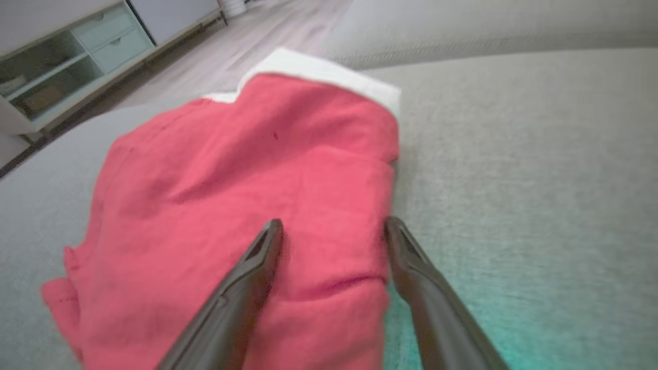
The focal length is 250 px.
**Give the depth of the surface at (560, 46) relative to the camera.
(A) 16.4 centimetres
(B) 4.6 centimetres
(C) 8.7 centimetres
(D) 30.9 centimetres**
D

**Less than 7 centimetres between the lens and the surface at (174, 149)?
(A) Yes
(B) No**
B

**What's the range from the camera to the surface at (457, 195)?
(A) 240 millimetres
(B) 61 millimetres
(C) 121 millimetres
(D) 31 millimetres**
C

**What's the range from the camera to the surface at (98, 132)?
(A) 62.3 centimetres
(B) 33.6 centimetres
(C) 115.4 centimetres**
B

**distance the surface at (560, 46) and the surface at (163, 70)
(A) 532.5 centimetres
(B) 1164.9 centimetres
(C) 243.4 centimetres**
C

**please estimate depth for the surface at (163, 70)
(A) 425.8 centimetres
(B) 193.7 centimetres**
B

